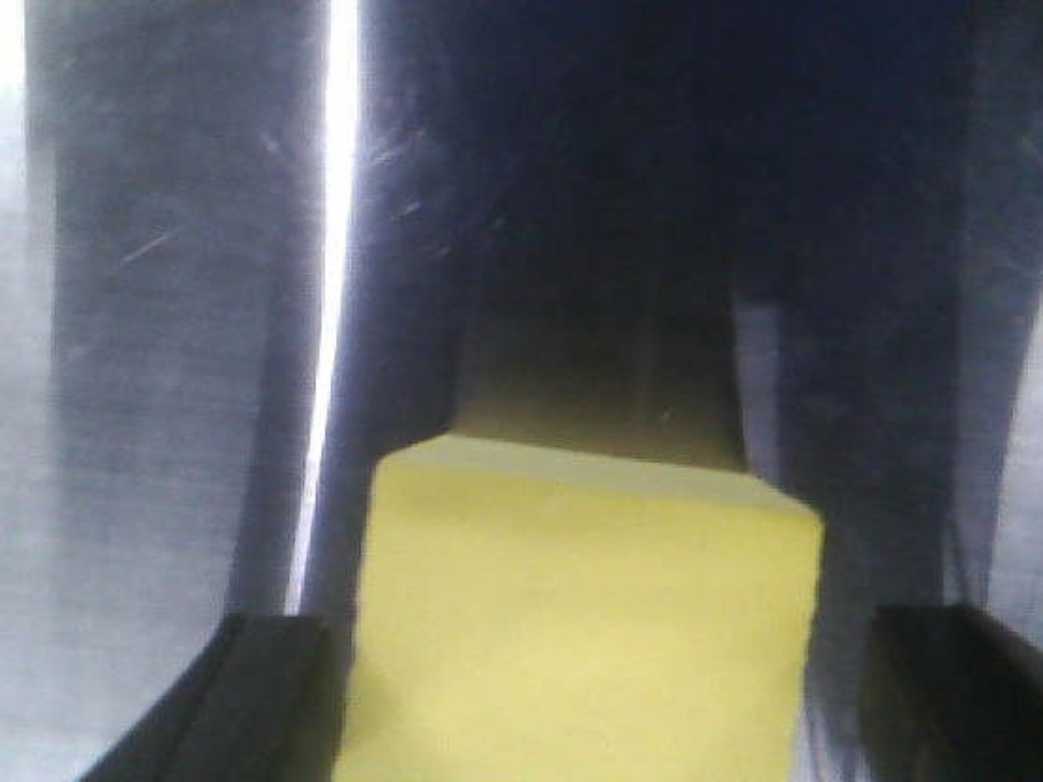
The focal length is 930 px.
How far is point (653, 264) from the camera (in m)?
0.183
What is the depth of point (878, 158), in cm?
18.2
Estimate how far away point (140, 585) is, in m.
0.186
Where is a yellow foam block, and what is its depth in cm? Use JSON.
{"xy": [577, 675], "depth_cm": 10.7}
